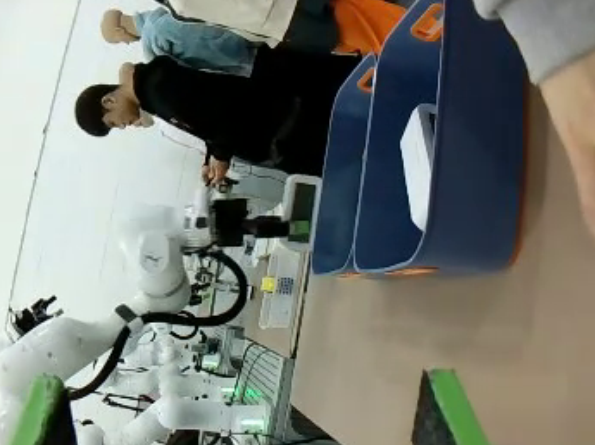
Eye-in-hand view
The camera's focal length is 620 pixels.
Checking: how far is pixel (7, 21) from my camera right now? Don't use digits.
four hundred sixty-two centimetres
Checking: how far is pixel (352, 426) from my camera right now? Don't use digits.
eighty-six centimetres
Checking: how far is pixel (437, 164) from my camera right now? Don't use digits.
fifty-two centimetres
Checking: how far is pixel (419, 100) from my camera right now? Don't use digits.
seventy-four centimetres
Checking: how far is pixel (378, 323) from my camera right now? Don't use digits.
eighty-five centimetres
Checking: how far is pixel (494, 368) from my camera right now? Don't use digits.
fifty-four centimetres
